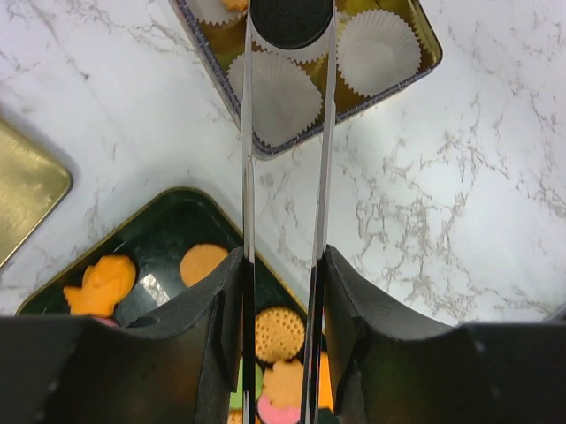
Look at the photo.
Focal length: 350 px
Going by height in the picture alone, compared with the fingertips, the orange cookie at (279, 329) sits lower.
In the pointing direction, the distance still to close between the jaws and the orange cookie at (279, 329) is 3.2 centimetres.
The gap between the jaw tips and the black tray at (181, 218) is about 16.9 centimetres.
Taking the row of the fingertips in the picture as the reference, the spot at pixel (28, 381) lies below it.
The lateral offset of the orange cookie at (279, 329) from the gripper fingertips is 0.5 centimetres left.
